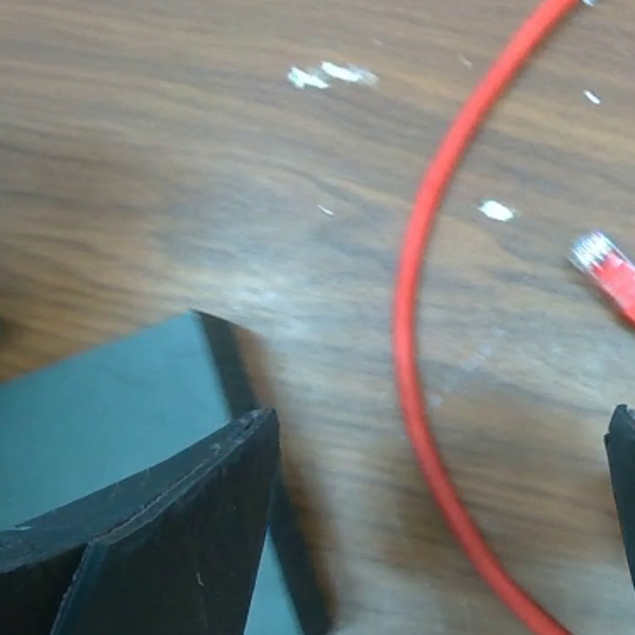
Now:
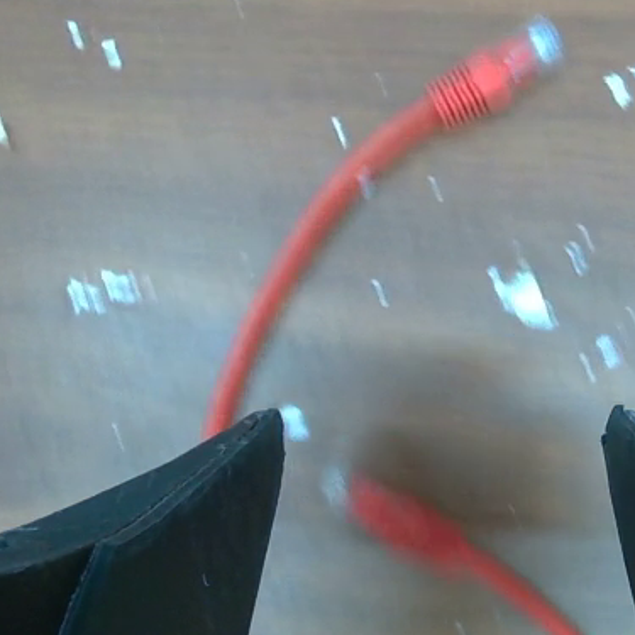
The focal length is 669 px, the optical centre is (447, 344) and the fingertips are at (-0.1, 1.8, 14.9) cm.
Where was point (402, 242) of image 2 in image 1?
[618, 57]
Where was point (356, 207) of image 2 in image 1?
[575, 18]
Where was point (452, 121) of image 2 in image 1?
out of view
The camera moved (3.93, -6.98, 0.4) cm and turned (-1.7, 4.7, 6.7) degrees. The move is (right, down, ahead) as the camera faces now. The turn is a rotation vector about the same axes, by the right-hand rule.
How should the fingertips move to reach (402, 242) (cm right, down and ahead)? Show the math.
Match in image 1: (618, 57)
Lens distortion: small
With the camera's turn undone = (618, 57) rotated by (1.7, -4.7, -6.7) degrees = (527, 23)
Disparity in y = 23 - 242 = -219 px
Pixels from centre = 23 - 344 = -321 px
Depth = (focal length · move down - pixels from centre · move ahead) / disparity = (669 · (-6.98) - (-321) · 0.4) / (-219) = (-4669.62 - (-128.4)) / (-219) = -4541.22 / (-219) = 20.7 cm
Right of the camera = (x - centre x) · depth / focal length = (402 - 447) · 20.7 / 669 = -1.4 cm
Down from the camera = (y - centre y) · depth / focal length = (242 - 344) · 20.7 / 669 = -3.2 cm
Offset = (right, down, depth) - fingertips = (-1.4, -3.2, 20.7) - (-0.1, 1.8, 14.9) = (-1.3, -5.0, 5.8) cm
Would closing now pinch that exact spot? no
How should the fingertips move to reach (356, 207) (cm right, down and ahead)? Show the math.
Match in image 1: (575, 18)
Lens distortion: small
With the camera's turn undone = (575, 18) rotated by (1.7, -4.7, -6.7) degrees = (480, -13)
Disparity in y = -13 - 207 = -220 px
Pixels from centre = -13 - 344 = -357 px
Depth = (focal length · move down - pixels from centre · move ahead) / disparity = (669 · (-6.98) - (-357) · 0.4) / (-220) = (-4669.62 - (-142.8)) / (-220) = -4526.82 / (-220) = 20.6 cm
Right of the camera = (x - centre x) · depth / focal length = (356 - 447) · 20.6 / 669 = -2.8 cm
Down from the camera = (y - centre y) · depth / focal length = (207 - 344) · 20.6 / 669 = -4.2 cm
Offset = (right, down, depth) - fingertips = (-2.8, -4.2, 20.6) - (-0.1, 1.8, 14.9) = (-2.7, -6.0, 5.7) cm
Would closing now pinch that exact spot? no
